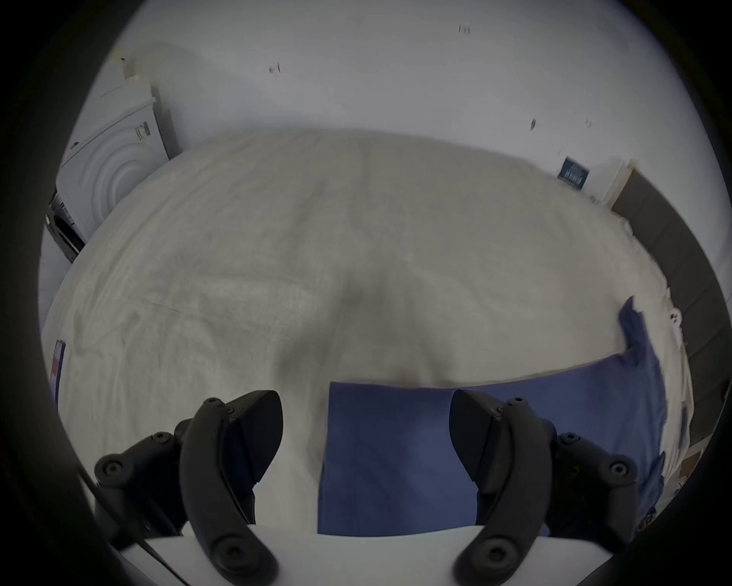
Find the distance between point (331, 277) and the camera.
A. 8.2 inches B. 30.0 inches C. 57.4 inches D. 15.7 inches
A
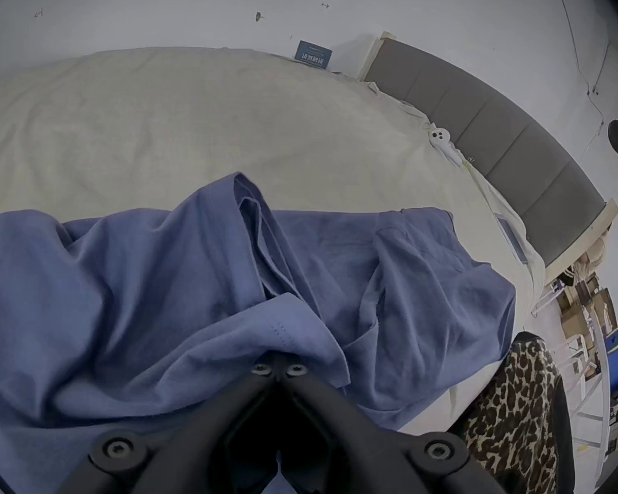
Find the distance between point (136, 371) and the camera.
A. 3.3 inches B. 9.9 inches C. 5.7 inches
A
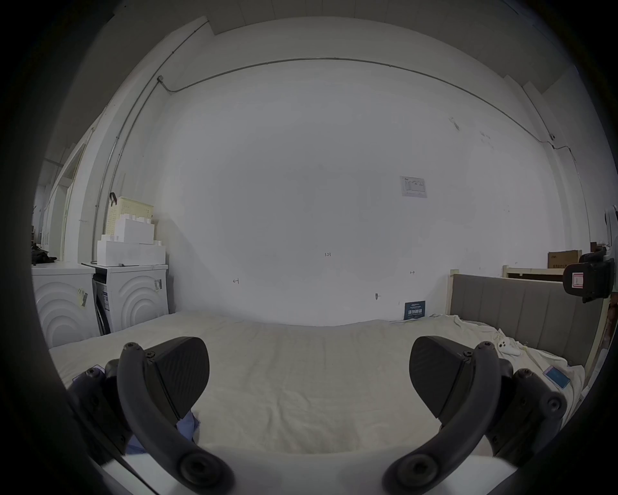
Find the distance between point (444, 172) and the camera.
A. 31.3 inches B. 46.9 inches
B
